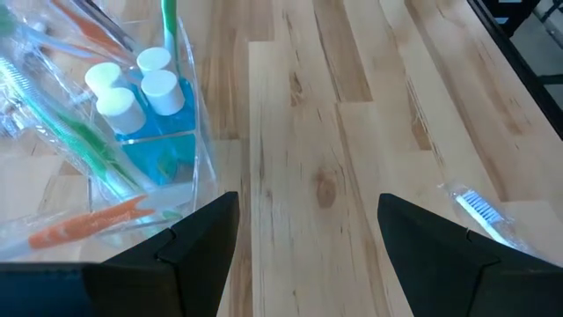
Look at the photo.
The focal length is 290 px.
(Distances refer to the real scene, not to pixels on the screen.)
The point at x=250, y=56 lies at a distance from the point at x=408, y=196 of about twenty-three centimetres.
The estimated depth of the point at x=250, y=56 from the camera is thirty-three centimetres.
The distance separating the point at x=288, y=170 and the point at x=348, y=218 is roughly seven centimetres.
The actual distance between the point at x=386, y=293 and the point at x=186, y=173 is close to nineteen centimetres.
